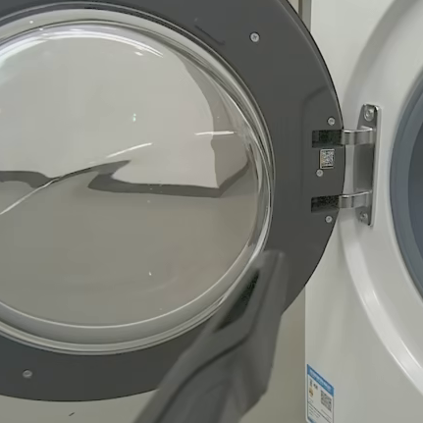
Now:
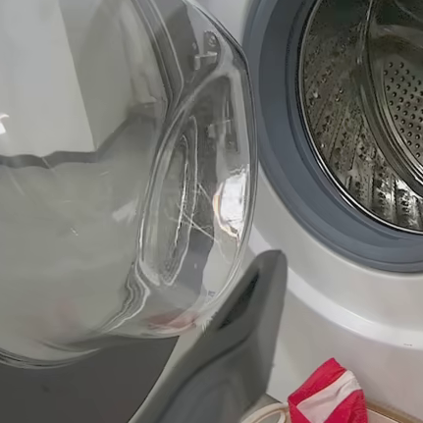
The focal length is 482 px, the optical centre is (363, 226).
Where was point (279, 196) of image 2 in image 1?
[412, 278]
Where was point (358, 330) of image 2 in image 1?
out of view
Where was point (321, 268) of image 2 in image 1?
out of view
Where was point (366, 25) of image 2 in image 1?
out of view
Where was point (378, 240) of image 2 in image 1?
out of view
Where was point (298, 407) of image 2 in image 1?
out of view
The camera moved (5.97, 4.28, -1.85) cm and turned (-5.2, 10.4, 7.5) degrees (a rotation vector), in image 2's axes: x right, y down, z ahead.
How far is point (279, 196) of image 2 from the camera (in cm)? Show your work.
Same point in image 1: (412, 278)
Lens distortion: small
With the camera's turn undone = (412, 278) rotated by (5.2, -10.4, -7.5) degrees = (328, 233)
Parallax in x = 328 - 279 = 49 px
Pixels from centre = 328 - 363 = -35 px
Depth = (focal length * move right - pixels from centre * move ahead) / parallax = (482 * 5.97 - (-35) * (-1.85)) / 49 = (2877.54 - 64.75) / 49 = 2812.79 / 49 = 57.4 cm
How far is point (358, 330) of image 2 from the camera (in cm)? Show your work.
Same point in image 1: out of view, so can't triangulate
Depth by eye ~ 55.1 cm
